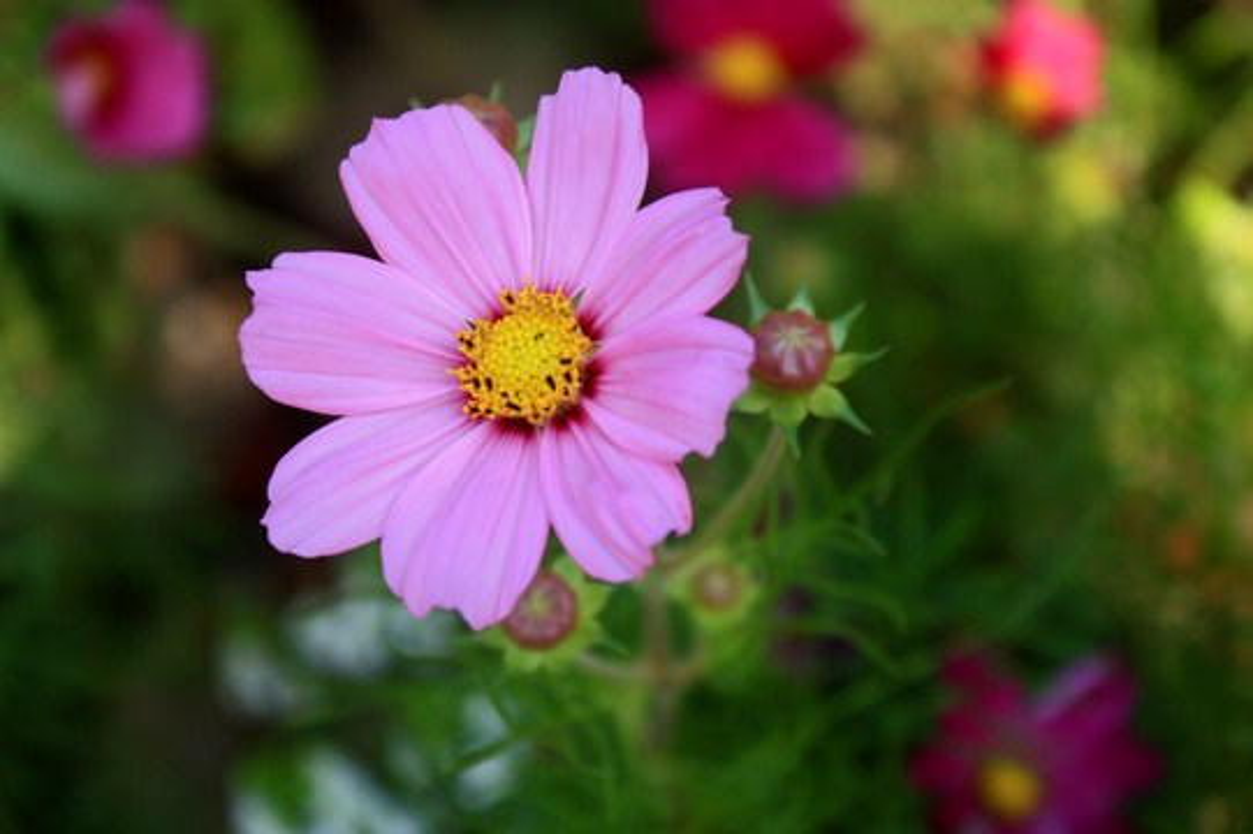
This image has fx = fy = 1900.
Measure the pink petal at [584, 172] for me, longest side. Answer in cm.
Answer: 3.0
Hey, how wide's the pink cosmos flower at [501, 353]? Answer in cm.
Answer: 7.2
How wide does the hand have to open to take the flower head center ring at [524, 357]? Answer in cm.
Answer: 1.8
Set the gripper width for the pink petal at [584, 172]: how wide is it? Answer in cm.
Answer: 1.5
What's the distance from my viewpoint to the pink petal at [584, 172]? Answer in cm.
Answer: 26.0
Please give distance of the pink cosmos flower at [501, 353] from the pink petal at [584, 172]. Answer in cm.
Answer: 2.9
